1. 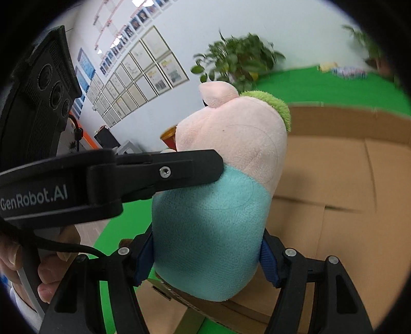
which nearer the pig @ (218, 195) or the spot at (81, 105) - the pig @ (218, 195)
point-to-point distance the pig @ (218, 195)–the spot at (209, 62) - 1.068 m
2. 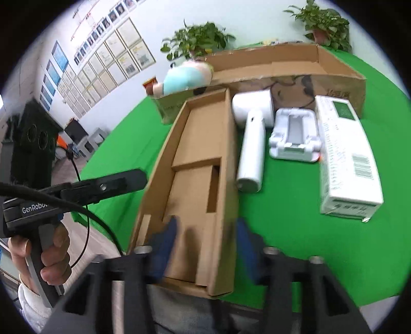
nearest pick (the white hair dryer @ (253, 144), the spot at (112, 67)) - the white hair dryer @ (253, 144)
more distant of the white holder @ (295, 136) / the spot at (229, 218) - the white holder @ (295, 136)
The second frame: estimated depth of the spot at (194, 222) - 0.143 m
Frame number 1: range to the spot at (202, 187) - 0.088 m
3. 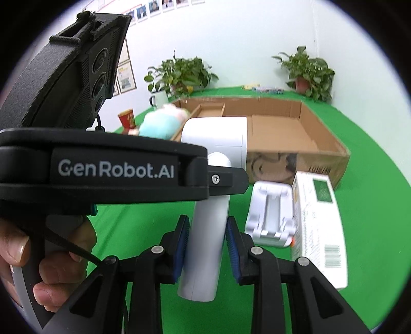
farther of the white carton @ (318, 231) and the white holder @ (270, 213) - the white holder
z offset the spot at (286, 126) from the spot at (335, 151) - 0.205 m
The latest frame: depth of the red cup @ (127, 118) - 0.568 m
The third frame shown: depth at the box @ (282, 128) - 0.433 m
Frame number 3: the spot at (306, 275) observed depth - 0.056 m
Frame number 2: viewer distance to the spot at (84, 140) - 2.336 m
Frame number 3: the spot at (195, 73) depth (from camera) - 0.952 m
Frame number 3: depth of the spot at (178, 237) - 0.093 m
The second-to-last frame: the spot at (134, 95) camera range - 1.669 m
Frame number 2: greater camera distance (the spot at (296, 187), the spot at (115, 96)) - the spot at (115, 96)
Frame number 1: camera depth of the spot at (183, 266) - 0.090 m
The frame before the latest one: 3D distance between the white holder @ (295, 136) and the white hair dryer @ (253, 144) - 0.060 m
